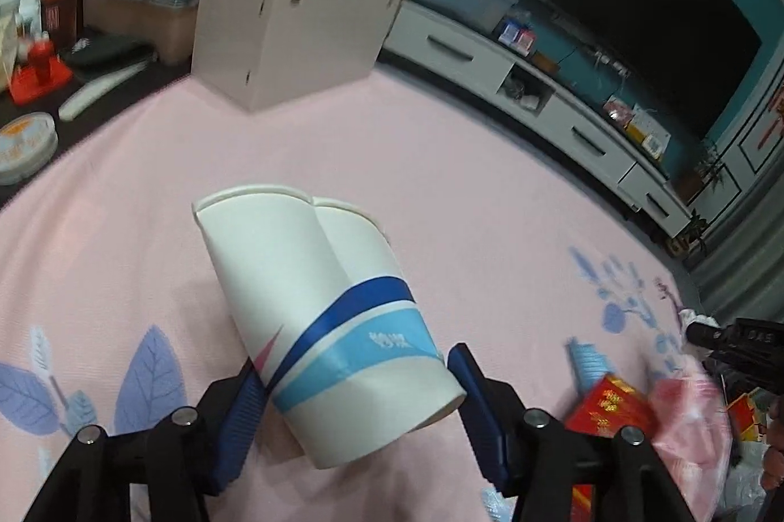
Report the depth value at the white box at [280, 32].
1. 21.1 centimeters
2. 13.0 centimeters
1. 21.1 centimeters
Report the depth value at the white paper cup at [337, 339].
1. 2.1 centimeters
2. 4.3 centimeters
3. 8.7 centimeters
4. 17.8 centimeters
3. 8.7 centimeters
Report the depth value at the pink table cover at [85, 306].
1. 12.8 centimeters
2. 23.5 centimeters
1. 12.8 centimeters
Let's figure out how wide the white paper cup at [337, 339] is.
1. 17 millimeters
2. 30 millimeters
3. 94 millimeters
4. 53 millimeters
4. 53 millimeters
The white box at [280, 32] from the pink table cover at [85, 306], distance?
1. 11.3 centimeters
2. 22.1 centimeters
2. 22.1 centimeters
